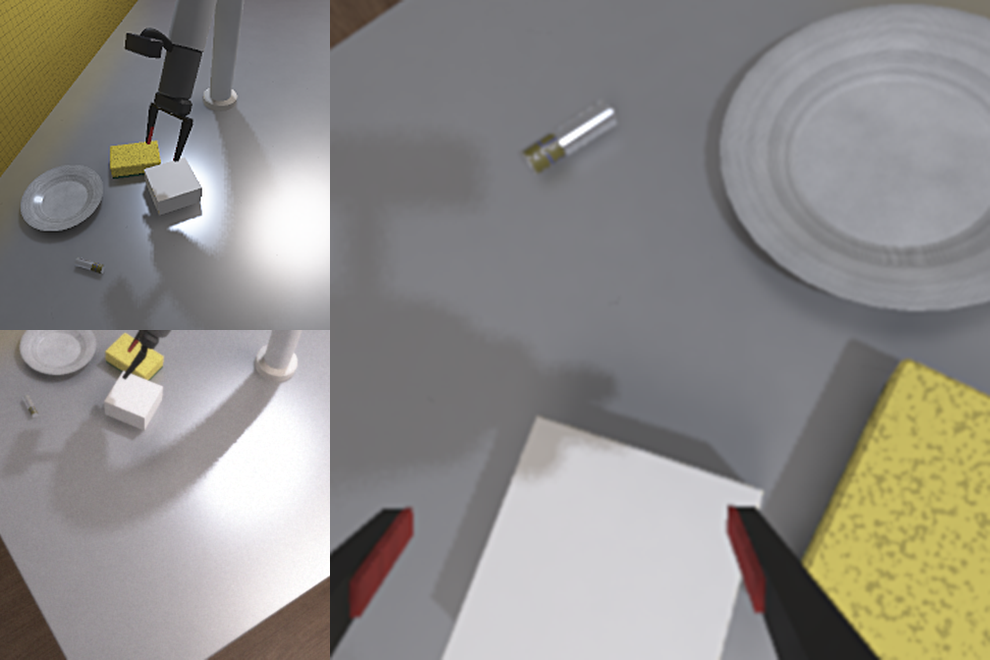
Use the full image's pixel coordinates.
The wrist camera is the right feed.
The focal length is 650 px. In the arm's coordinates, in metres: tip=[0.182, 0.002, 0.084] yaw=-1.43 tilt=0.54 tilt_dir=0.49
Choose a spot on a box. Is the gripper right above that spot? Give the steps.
Box: pixel (598, 579)
Where the gripper would land: (628, 532)
Error right in the image ≈ -0.009 m
Error up in the image ≈ -0.015 m
Image right, in the arm's axes = (cos(yaw), sin(yaw)) = (cos(-1.43), sin(-1.43)) = (0.140, -0.990)
Image up, in the arm's axes = (-sin(yaw), cos(yaw)) = (0.990, 0.140)
Move = error right × image right + error up × image up = -0.009 × (0.140, -0.990) + (-0.015) × (0.990, 0.140) = (-0.016, 0.007) m
New position = tip + move = (0.182, 0.002) + (-0.016, 0.007) = (0.166, 0.009) m
Length of the move = √((-0.016)² + 0.007²) = 0.017 m
Lined up (within 0.02 m)? 0.017 < 0.02, so yes
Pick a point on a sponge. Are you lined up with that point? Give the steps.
Sponge: pixel (952, 538)
Where the gripper would land: (628, 532)
Error right in the image ≈ 0.106 m
Error up in the image ≈ -0.003 m
Image right, in the arm's axes = (cos(yaw), sin(yaw)) = (cos(-1.43), sin(-1.43)) = (0.140, -0.990)
Image up, in the arm's axes = (-sin(yaw), cos(yaw)) = (0.990, 0.140)
Move = error right × image right + error up × image up = 0.106 × (0.140, -0.990) + (-0.003) × (0.990, 0.140) = (0.012, -0.105) m
New position = tip + move = (0.182, 0.002) + (0.012, -0.105) = (0.194, -0.103) m
Length of the move = √(0.012² + (-0.105)²) = 0.106 m
Lined up (within 0.02 m)? 0.106 ≥ 0.02, so no
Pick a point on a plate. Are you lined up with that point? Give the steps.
Plate: pixel (913, 157)
Where the gripper would land: (628, 532)
Error right in the image ≈ 0.128 m
Error up in the image ≈ 0.163 m
Image right, in the arm's axes = (cos(yaw), sin(yaw)) = (cos(-1.43), sin(-1.43)) = (0.140, -0.990)
Image up, in the arm's axes = (-sin(yaw), cos(yaw)) = (0.990, 0.140)
Move = error right × image right + error up × image up = 0.128 × (0.140, -0.990) + 0.163 × (0.990, 0.140) = (0.179, -0.104) m
New position = tip + move = (0.182, 0.002) + (0.179, -0.104) = (0.361, -0.102) m
Length of the move = √(0.179² + (-0.104)²) = 0.207 m
Lined up (within 0.02 m)? 0.207 ≥ 0.02, so no
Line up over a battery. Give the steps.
Battery: pixel (569, 137)
Where the gripper would land: (628, 532)
Error right in the image ≈ -0.036 m
Error up in the image ≈ 0.188 m
Image right, in the arm's axes = (cos(yaw), sin(yaw)) = (cos(-1.43), sin(-1.43)) = (0.140, -0.990)
Image up, in the arm's axes = (-sin(yaw), cos(yaw)) = (0.990, 0.140)
Move = error right × image right + error up × image up = -0.036 × (0.140, -0.990) + 0.188 × (0.990, 0.140) = (0.181, 0.062) m
New position = tip + move = (0.182, 0.002) + (0.181, 0.062) = (0.363, 0.064) m
Length of the move = √(0.181² + 0.062²) = 0.191 m
Lined up before moving (within 0.02 m)? 0.191 ≥ 0.02, so no
